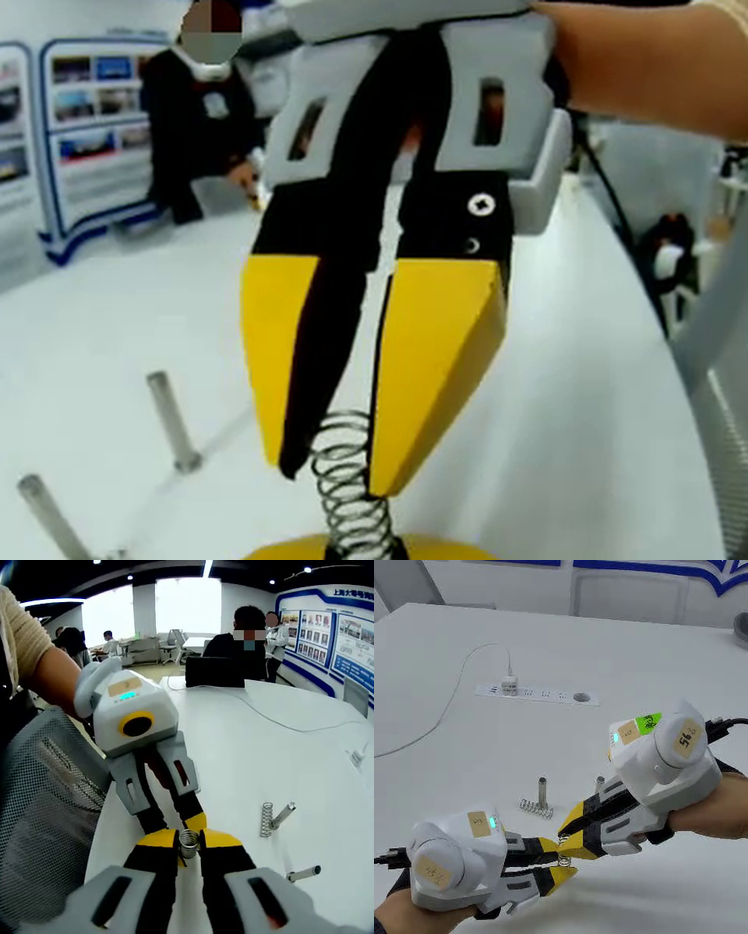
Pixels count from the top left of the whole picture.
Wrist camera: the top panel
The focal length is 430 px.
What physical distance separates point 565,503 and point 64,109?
2468 mm

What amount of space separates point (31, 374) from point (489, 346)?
438 mm

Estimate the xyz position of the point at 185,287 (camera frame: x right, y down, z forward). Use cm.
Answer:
(-25.8, 0.5, 55.6)

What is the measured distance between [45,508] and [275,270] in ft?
0.43

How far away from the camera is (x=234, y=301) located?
18.64 inches

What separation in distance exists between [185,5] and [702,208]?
2967 millimetres

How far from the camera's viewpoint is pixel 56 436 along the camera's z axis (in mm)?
225

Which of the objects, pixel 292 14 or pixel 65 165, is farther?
pixel 65 165

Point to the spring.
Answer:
[354, 494]

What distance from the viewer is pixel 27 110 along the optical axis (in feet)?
4.87

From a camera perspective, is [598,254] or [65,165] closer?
[598,254]

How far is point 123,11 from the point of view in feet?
6.09

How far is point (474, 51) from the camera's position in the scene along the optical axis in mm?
105

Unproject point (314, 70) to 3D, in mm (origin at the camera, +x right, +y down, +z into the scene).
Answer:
(-18, -68, 125)

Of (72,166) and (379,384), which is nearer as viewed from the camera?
(379,384)

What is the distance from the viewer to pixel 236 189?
1359 millimetres

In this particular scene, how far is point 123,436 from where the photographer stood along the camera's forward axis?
0.23 meters

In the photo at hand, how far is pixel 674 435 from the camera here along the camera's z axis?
0.624ft
